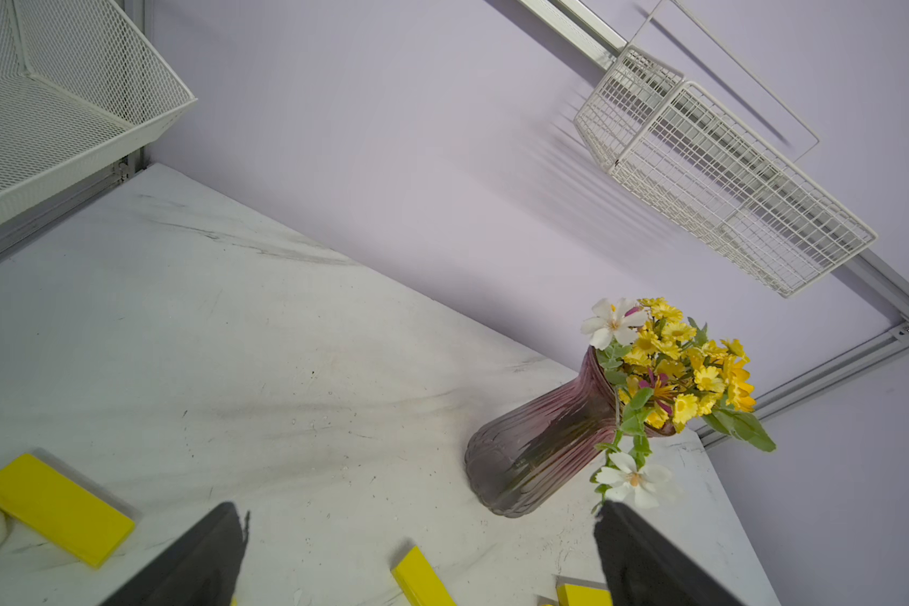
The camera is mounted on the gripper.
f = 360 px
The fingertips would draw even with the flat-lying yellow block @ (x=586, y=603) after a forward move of 16.8 cm.
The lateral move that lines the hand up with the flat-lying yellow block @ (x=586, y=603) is 18.3 cm to the right.
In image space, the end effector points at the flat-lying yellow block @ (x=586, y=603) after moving down.
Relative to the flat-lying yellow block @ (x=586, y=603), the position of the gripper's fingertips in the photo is higher.
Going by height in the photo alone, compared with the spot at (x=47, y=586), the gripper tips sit higher.
